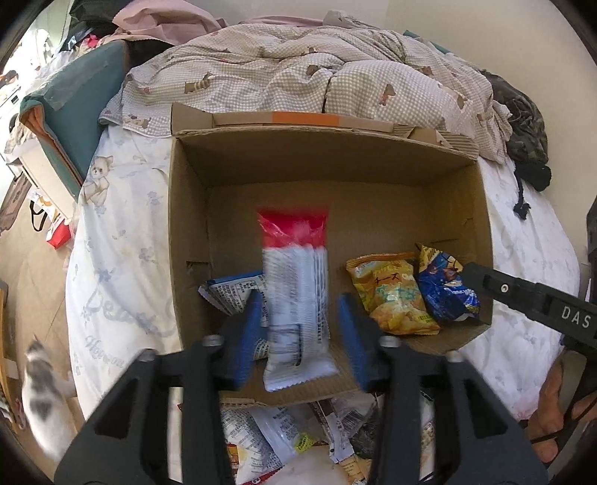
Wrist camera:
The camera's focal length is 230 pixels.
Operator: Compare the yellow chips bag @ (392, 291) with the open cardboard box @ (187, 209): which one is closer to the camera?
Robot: It looks like the open cardboard box is nearer.
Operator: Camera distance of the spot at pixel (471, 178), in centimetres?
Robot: The depth is 19 centimetres.
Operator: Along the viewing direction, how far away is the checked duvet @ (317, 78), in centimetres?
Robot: Its depth is about 37 centimetres.
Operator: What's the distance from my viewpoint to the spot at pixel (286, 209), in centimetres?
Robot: 23 centimetres, roughly.
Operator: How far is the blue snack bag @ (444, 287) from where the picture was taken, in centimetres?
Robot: 20 centimetres, roughly.
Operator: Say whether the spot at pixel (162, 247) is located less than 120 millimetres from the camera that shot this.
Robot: No.
